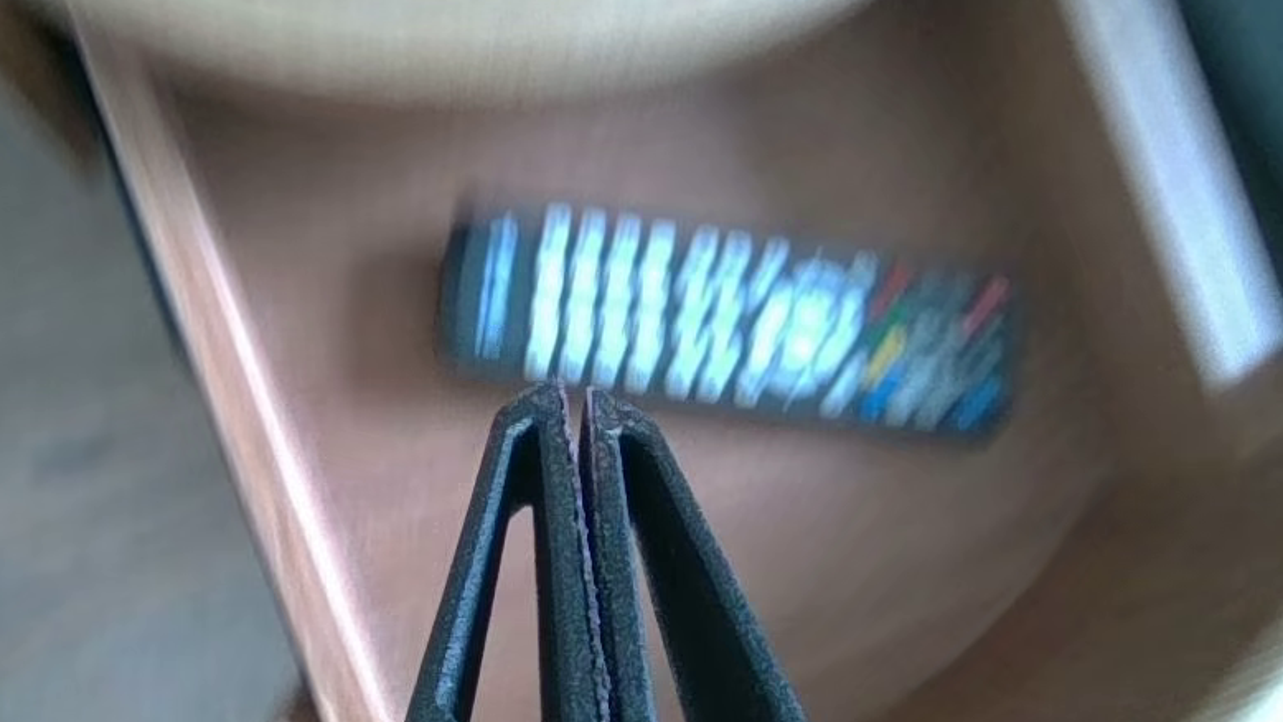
[INFO] required jaw opening for the remote: 2 inches
[INFO] the remote longest visible dimension: 7 inches
[INFO] lens-to-remote distance: 13 inches
